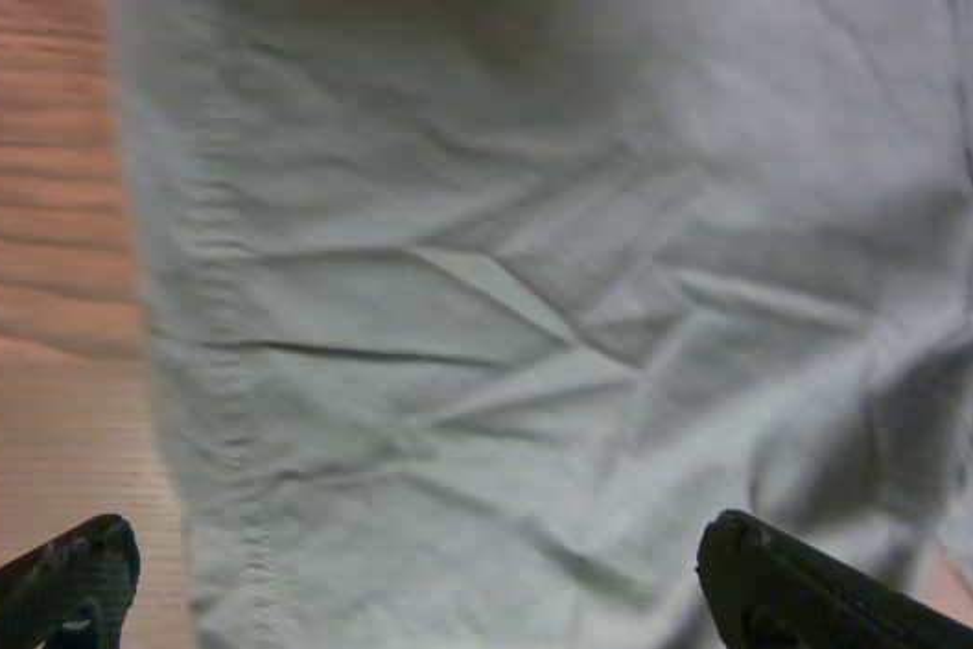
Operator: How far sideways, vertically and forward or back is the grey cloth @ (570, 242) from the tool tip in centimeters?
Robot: 5 right, then 1 up, then 14 forward
